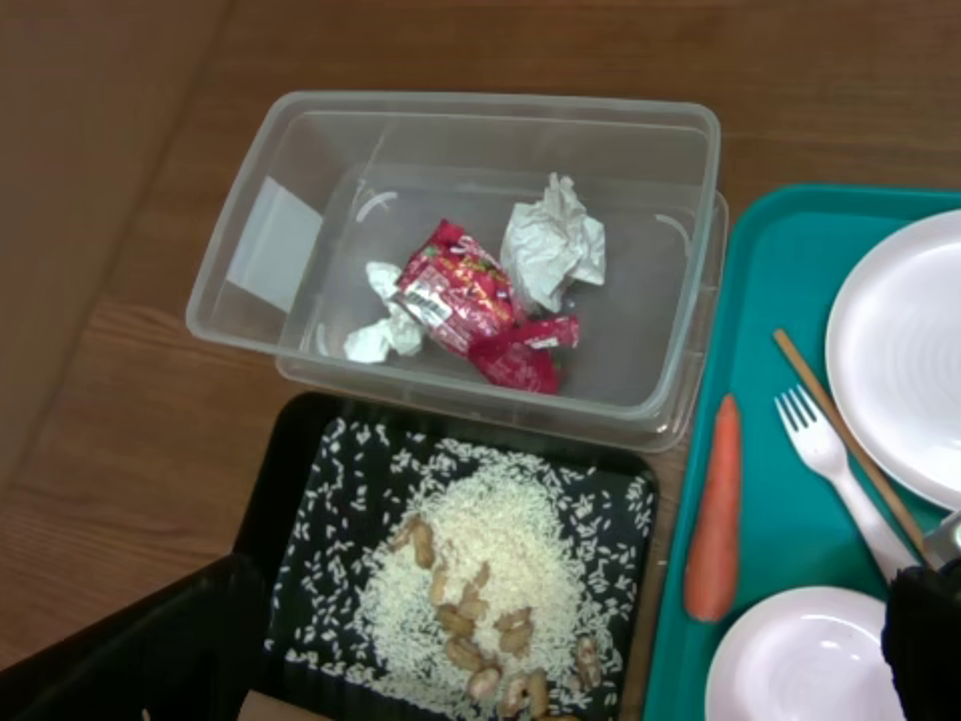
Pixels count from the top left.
Q: If the gripper closed right now aiming at the orange carrot, on which side of the orange carrot, from the camera's view, would the gripper close, right or left?
A: left
Q: For the shortest reach from an image edge to the teal tray @ [809, 229], should the arm enter from the right or left edge?
A: right
